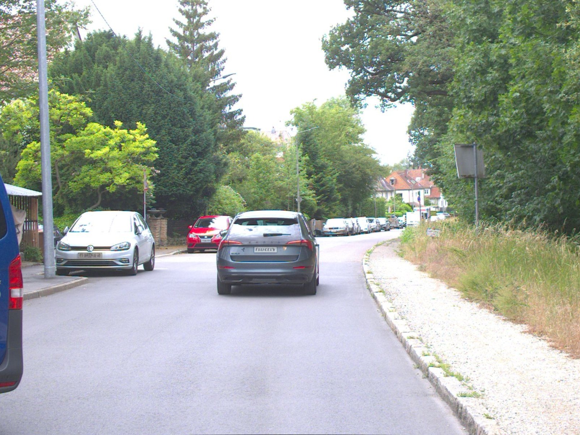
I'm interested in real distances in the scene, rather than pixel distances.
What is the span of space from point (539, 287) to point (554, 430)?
795 cm

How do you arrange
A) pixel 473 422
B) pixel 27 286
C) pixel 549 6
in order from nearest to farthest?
pixel 27 286
pixel 473 422
pixel 549 6

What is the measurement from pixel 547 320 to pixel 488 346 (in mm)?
797

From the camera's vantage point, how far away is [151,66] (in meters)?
51.0

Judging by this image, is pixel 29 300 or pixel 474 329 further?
pixel 474 329

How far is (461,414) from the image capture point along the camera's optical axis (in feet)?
29.9

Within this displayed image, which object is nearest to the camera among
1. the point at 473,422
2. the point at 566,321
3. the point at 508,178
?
the point at 473,422

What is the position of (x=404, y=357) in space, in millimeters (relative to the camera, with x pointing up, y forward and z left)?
(-1433, 12829, -1176)

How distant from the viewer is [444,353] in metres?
12.1

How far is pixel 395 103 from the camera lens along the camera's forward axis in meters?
75.1

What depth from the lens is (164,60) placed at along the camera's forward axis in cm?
5164

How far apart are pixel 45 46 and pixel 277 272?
903cm

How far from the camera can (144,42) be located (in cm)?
6022

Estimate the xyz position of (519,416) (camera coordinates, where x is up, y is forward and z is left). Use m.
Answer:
(-1.34, 8.43, -1.55)

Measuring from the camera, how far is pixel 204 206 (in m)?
57.3

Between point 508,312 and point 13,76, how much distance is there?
18737mm

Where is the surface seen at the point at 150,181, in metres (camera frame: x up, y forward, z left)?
(1.36, 46.66, 5.23)

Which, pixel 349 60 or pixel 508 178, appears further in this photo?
pixel 349 60

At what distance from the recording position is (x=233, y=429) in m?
8.62

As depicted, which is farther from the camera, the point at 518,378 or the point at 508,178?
the point at 508,178

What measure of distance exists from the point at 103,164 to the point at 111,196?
48.5 inches

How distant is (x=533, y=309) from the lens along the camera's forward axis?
14.9 meters

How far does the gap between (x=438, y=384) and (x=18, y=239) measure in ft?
14.4
